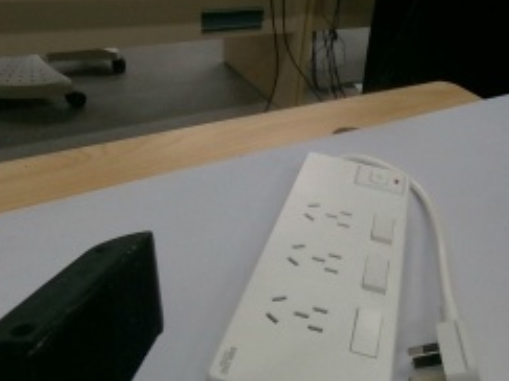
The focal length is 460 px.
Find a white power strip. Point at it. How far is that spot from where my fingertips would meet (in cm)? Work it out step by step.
Where the fingertips would meet: at (353, 252), depth ≈ 11.4 cm
White power strip: at (302, 363), depth ≈ 22.0 cm
Forward = object depth − fingertip depth = 22.0 − 11.4 = 10.6 cm
Right of the fingertips ≈ -1.5 cm
Down from the fingertips ≈ 6.1 cm
Straight-line distance = √(forward² + right² + down²) = √(10.6² + (-1.5)² + 6.1²) = 12.3 cm
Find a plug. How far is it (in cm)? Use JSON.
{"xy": [451, 354], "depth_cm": 22.7}
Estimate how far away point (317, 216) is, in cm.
30.6
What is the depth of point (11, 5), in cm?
110.0
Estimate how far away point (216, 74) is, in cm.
201.9
